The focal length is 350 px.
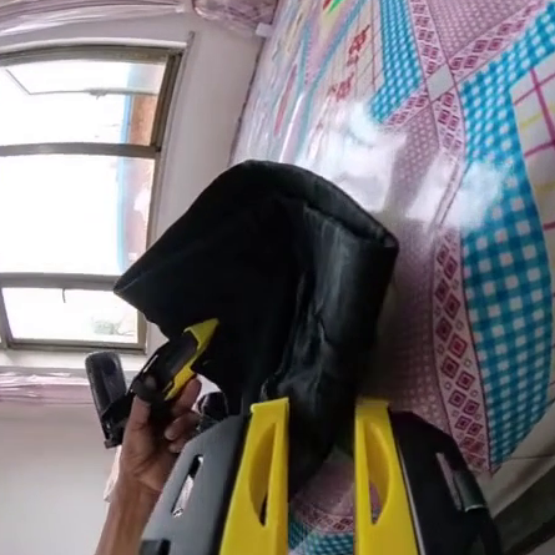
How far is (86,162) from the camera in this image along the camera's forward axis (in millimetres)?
1963

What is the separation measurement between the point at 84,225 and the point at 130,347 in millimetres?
904

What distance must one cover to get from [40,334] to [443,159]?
283.4 cm

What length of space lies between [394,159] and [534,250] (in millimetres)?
121

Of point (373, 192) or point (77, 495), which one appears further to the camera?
point (77, 495)

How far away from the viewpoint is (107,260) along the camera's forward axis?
221.8cm

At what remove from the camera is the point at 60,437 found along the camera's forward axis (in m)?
2.154

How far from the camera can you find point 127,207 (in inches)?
82.92

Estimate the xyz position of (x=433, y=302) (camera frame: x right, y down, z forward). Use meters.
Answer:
(0.071, 0.008, 0.154)

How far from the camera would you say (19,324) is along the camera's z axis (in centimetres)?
227.0

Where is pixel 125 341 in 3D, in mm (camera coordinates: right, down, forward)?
(-1108, 395, 2469)

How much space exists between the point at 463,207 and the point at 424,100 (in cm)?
9.0

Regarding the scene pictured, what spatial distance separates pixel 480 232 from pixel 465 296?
0.028m

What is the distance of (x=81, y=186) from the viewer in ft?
6.610

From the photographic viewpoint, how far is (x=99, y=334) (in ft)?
7.953

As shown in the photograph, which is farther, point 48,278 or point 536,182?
point 48,278

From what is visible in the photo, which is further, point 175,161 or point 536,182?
point 175,161

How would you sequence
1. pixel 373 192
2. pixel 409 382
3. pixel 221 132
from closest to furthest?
pixel 409 382, pixel 373 192, pixel 221 132

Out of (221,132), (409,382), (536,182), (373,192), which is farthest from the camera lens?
(221,132)

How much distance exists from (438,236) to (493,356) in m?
0.062

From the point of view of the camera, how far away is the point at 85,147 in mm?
1923

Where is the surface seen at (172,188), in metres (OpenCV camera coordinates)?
(-0.537, -0.479, 1.869)

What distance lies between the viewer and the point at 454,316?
5.62 inches
